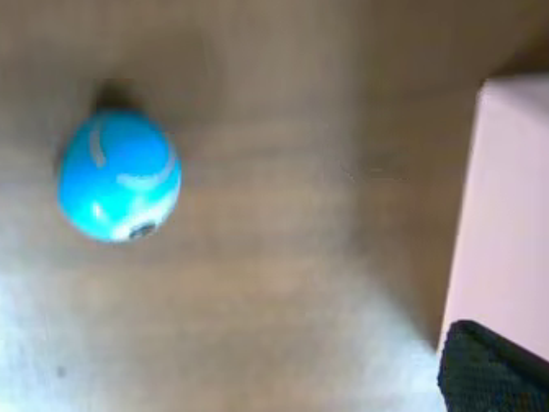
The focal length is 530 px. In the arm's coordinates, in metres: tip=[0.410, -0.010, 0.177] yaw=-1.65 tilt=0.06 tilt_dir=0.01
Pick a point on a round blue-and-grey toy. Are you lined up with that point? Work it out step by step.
Round blue-and-grey toy: pixel (120, 169)
Spot straight below the gripper: (202, 86)
Gap right in the image ≈ -0.035 m
Gap up in the image ≈ -0.023 m
Image right, in the arm's axes = (cos(yaw), sin(yaw)) = (cos(-1.65), sin(-1.65)) = (-0.079, -0.997)
Image up, in the arm's axes = (-sin(yaw), cos(yaw)) = (0.997, -0.079)
Move = gap right × image right + gap up × image up = -0.035 × (-0.079, -0.997) + (-0.023) × (0.997, -0.079) = (-0.020, 0.037) m
Target = tip + move = (0.410, -0.010) + (-0.020, 0.037) = (0.390, 0.027) m
Length of the move = √((-0.020)² + 0.037²) = 0.042 m
Lined up (within 0.02 m)? 0.042 ≥ 0.02, so no
